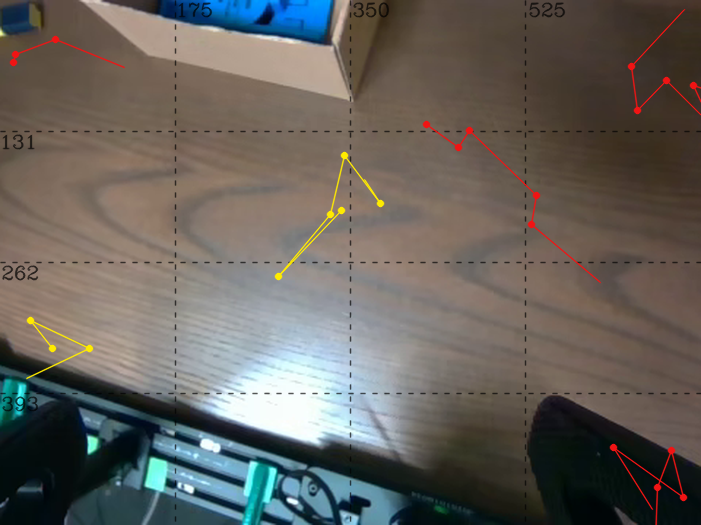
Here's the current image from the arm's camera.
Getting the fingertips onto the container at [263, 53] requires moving 29 millimetres left, 66 millimetres up and 292 millimetres forward.
